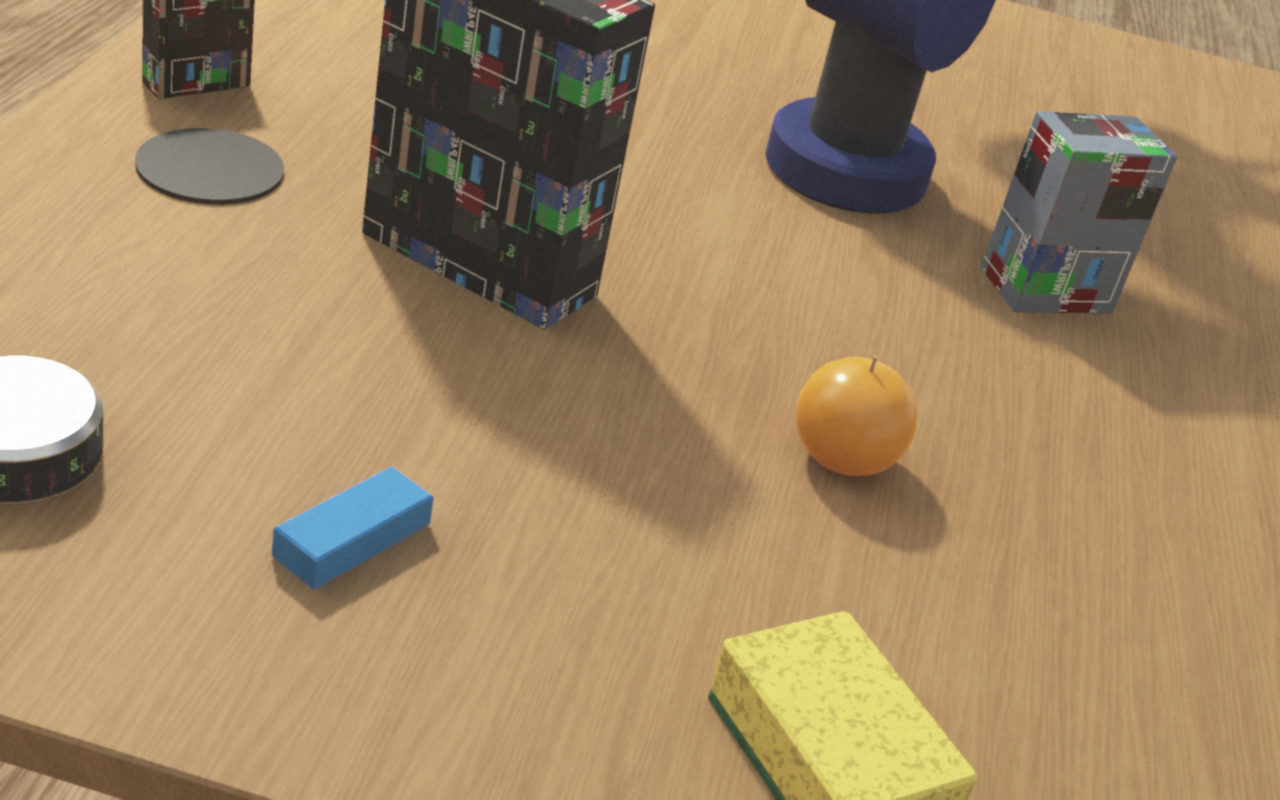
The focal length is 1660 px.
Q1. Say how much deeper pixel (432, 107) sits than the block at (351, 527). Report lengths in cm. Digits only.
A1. 18.4

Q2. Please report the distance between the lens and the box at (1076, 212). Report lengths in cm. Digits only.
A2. 111.5

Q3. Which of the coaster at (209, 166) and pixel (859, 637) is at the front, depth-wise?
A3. pixel (859, 637)

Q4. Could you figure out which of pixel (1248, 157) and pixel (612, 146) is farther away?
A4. pixel (1248, 157)

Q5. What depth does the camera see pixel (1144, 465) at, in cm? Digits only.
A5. 103.2

